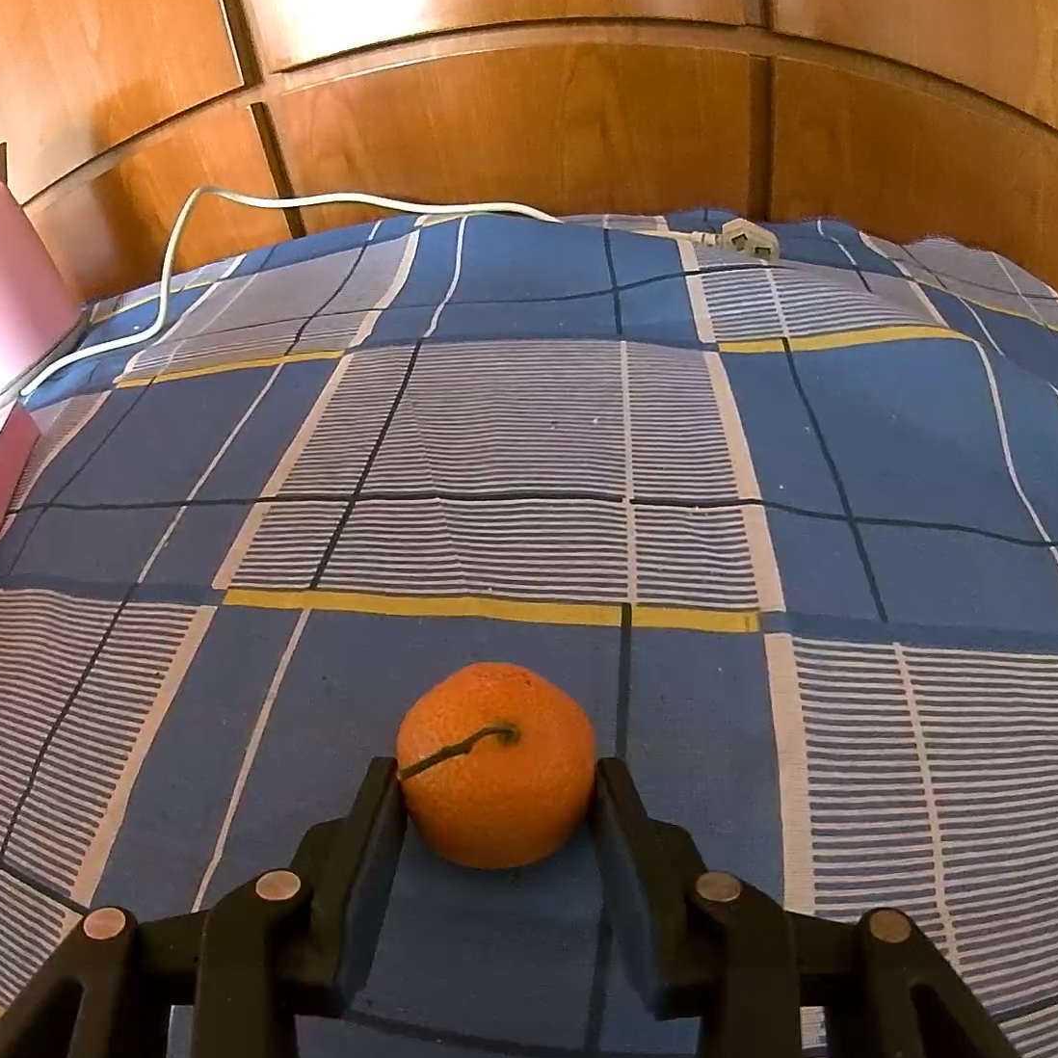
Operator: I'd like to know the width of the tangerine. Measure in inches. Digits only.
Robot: 1.5
